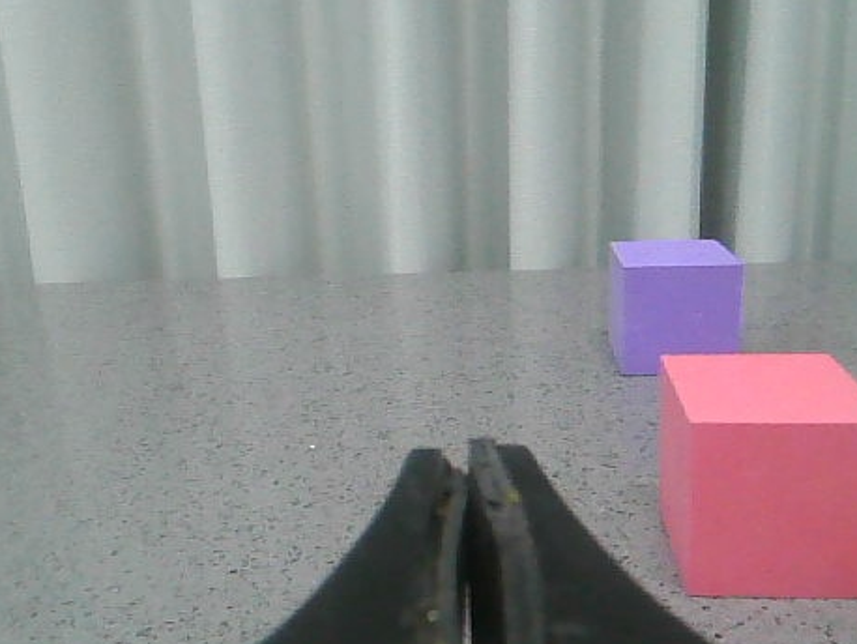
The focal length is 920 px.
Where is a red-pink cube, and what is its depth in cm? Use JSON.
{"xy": [775, 444], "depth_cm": 27.8}
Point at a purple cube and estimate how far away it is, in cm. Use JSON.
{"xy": [672, 289], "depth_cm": 47.3}
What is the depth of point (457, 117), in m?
0.711
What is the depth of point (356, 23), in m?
0.682
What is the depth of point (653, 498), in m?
0.357
